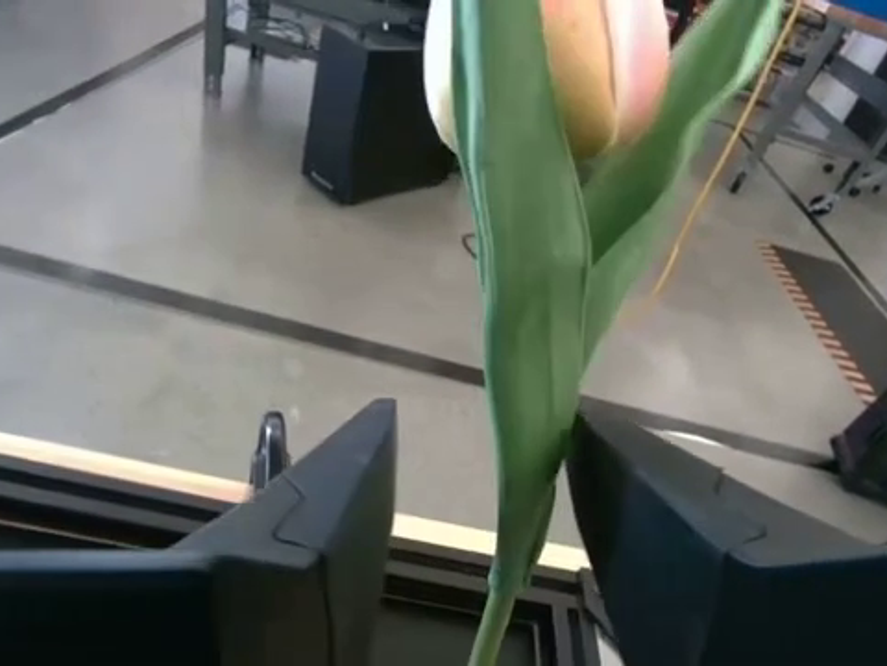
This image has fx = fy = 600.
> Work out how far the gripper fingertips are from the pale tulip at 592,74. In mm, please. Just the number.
61
